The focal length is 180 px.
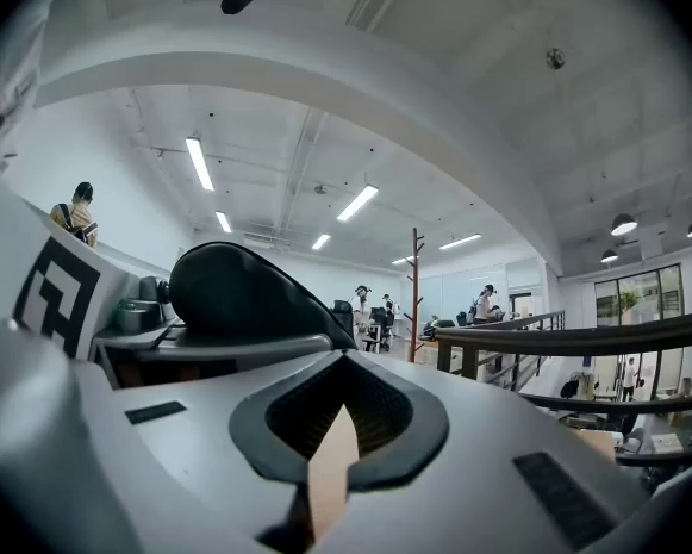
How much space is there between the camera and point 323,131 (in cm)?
249.6

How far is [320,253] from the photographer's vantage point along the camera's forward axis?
636.2cm

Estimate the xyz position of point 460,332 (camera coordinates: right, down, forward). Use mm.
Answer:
(534, 268, 752)

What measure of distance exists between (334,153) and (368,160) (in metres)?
0.68

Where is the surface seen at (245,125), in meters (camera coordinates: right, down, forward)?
(-1.687, -2.509, 2.206)

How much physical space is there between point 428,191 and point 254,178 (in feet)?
13.05

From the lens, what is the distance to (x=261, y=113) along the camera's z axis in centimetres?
204.1

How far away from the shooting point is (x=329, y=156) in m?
3.01

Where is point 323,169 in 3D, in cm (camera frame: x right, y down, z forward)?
(-46.8, -220.3, 333.5)

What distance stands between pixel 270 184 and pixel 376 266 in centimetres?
459.2

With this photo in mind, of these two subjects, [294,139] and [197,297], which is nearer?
[197,297]

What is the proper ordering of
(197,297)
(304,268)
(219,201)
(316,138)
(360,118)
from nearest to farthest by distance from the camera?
(197,297), (360,118), (316,138), (219,201), (304,268)

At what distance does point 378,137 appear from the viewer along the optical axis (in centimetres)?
258.4

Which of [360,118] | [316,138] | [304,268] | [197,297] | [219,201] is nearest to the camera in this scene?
[197,297]

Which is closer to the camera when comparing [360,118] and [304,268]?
[360,118]

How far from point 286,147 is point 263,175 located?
3.206 ft

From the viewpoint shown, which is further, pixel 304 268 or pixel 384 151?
pixel 304 268

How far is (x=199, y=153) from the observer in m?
2.11

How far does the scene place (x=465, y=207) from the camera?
403.6 centimetres

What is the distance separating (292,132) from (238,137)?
101.9cm

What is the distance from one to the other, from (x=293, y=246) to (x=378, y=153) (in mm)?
4142

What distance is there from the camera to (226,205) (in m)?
4.25

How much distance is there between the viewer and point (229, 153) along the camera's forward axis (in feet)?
8.88
